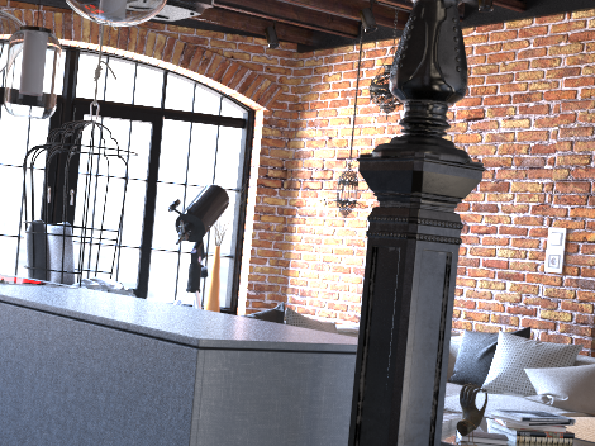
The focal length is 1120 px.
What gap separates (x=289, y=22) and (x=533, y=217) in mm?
2209

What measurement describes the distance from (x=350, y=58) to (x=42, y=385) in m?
5.51

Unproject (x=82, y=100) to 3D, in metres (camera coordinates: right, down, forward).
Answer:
(-1.61, -0.91, 8.37)

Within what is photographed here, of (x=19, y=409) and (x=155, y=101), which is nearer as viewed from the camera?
(x=19, y=409)

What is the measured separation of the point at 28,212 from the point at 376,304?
4391 centimetres

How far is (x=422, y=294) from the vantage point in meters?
2.35

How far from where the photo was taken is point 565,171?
652 centimetres

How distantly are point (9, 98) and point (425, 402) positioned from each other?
7.75 ft

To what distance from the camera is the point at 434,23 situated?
7.81 ft

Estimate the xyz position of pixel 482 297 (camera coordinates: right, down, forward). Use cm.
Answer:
(113, 45, 692)

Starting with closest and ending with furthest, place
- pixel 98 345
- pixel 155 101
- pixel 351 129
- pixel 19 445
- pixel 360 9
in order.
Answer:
pixel 98 345 → pixel 19 445 → pixel 360 9 → pixel 351 129 → pixel 155 101

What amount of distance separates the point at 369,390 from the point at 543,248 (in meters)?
4.39

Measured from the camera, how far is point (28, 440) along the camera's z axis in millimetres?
3043

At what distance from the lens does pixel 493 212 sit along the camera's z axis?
6.93 metres

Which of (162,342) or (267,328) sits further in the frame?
(267,328)

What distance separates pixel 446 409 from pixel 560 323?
4.10ft

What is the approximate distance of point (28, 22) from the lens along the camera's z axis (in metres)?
7.93

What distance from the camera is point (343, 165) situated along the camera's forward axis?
810cm

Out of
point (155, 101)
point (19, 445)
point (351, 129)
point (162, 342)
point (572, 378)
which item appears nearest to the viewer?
point (162, 342)

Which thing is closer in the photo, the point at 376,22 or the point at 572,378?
the point at 572,378

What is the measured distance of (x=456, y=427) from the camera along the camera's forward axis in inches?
178

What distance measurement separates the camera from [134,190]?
4575 cm

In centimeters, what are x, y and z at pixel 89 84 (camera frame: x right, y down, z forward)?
(-847, -563, 4544)
